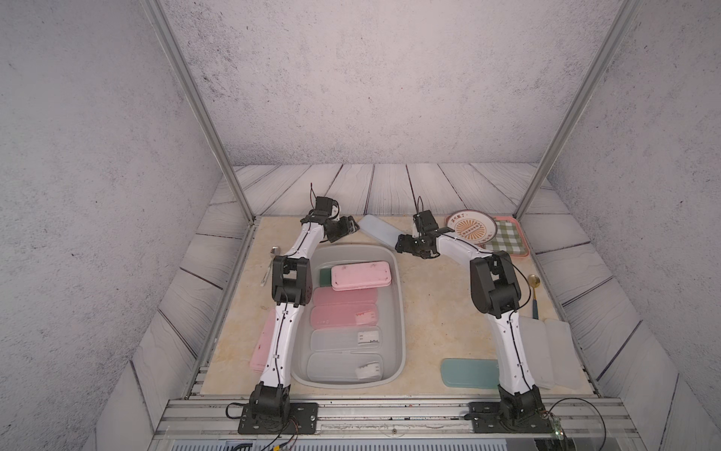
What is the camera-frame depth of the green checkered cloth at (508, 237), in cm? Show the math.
Physical size ≈ 10.8 cm
Edges: (495, 237), (522, 237)
Apparent size = 522 - 495 = 27 px
Focal length ≈ 280 px
Distance = focal length * physical size / apparent size = 280 * 10.8 / 27 = 112.0 cm
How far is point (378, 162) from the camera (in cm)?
107.7
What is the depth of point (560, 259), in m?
1.017
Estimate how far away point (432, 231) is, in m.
0.844
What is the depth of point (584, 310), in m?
0.900
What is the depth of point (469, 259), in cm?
67.6
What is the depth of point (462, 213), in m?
1.221
